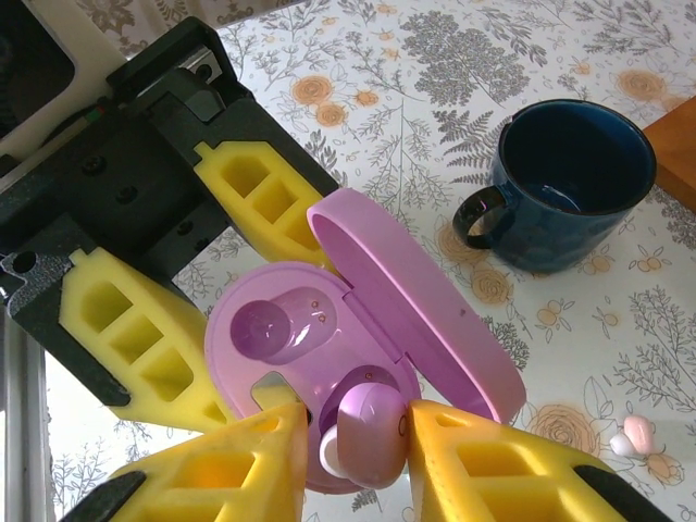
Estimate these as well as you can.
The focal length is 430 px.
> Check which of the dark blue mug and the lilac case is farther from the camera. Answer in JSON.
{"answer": "dark blue mug"}
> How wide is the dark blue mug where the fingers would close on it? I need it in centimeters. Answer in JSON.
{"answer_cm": 7.9}
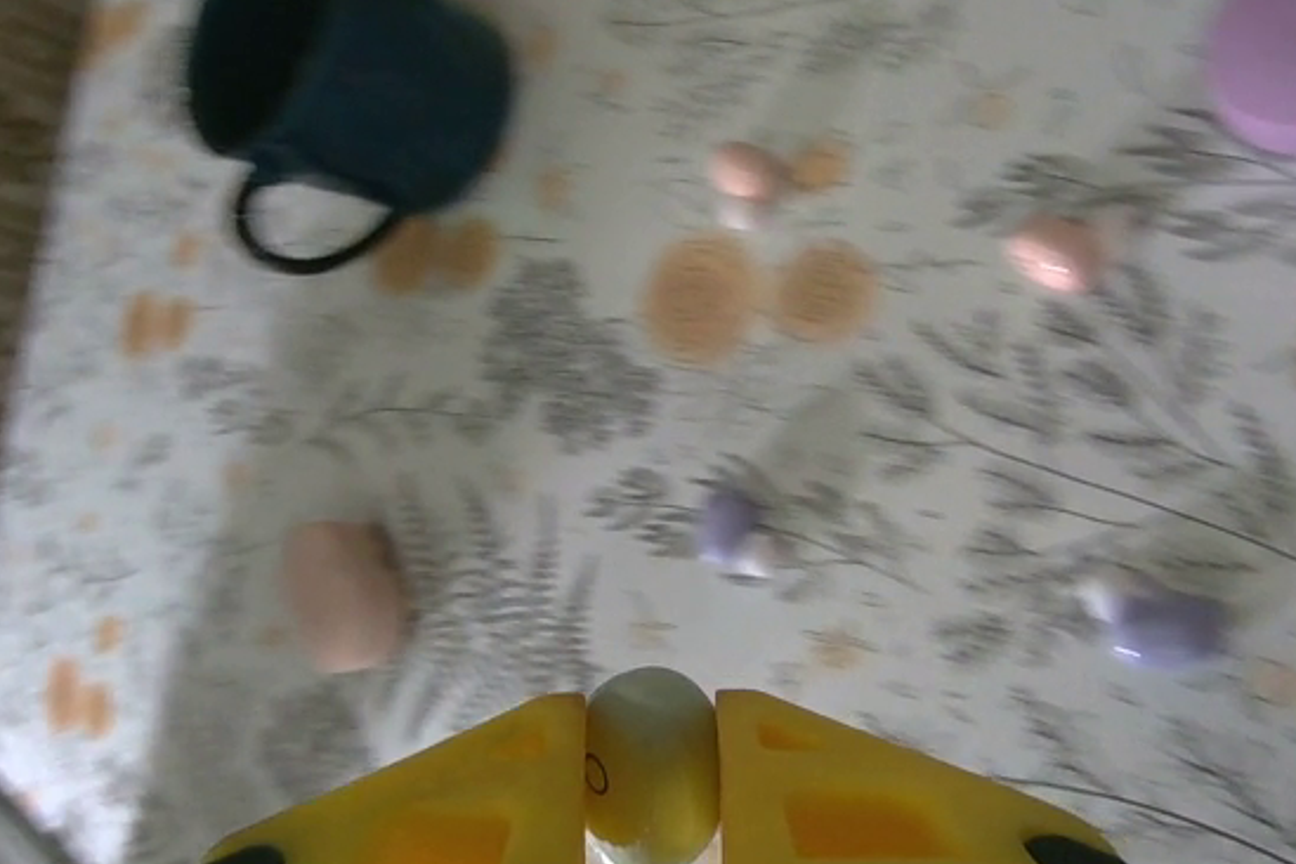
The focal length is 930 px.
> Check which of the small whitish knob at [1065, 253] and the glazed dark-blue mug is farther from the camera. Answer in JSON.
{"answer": "glazed dark-blue mug"}
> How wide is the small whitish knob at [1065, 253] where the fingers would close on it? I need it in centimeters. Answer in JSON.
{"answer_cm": 1.7}
